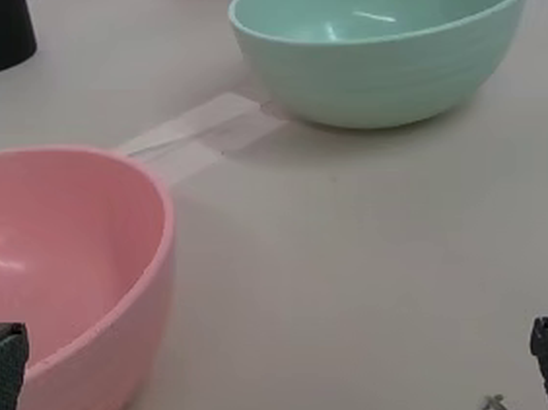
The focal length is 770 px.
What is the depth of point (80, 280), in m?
0.289
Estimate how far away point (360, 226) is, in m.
0.311
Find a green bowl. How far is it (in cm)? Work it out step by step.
Location: (403, 57)
Opposite edges: (245, 56), (518, 19)
Apparent span = sqrt((518 - 245)^2 + (56 - 19)^2) = 275 px
True span: about 11.9 cm
Distance = focal length * true span / apparent span = 770 * 11.9 / 275 = 33.3 cm
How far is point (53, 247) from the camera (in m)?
0.302
